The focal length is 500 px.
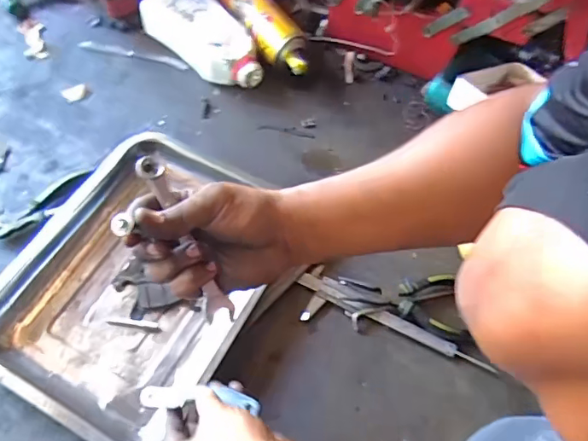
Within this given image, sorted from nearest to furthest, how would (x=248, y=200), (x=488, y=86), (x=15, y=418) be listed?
(x=248, y=200), (x=15, y=418), (x=488, y=86)

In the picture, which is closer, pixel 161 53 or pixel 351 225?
pixel 351 225

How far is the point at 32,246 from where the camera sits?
1.904ft

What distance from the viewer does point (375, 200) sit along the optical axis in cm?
37.8

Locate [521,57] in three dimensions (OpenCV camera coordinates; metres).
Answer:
(0.333, -0.238, 0.770)

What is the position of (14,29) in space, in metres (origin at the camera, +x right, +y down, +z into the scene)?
(-0.454, -0.311, 0.791)

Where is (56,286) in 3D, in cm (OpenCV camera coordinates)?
(-28.0, 7.7, 56.4)

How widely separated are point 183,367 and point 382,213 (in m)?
0.294

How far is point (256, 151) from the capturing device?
0.697 metres

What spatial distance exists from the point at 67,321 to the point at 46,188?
187 millimetres

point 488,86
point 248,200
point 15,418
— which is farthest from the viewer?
point 488,86

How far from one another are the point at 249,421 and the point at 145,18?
0.655m

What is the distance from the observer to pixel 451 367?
558 millimetres

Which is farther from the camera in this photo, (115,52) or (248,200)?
(115,52)

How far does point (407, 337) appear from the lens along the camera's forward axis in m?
0.571

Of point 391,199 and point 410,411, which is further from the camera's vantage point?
point 410,411

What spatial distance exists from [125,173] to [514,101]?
463 mm

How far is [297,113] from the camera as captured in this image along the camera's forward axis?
0.738 metres

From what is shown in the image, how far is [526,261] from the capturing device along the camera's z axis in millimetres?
212

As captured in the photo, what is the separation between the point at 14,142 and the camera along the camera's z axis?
67.7 centimetres

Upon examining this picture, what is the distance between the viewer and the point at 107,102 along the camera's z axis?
2.375ft

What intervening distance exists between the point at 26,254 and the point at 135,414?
0.777ft

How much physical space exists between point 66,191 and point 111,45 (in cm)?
28.7
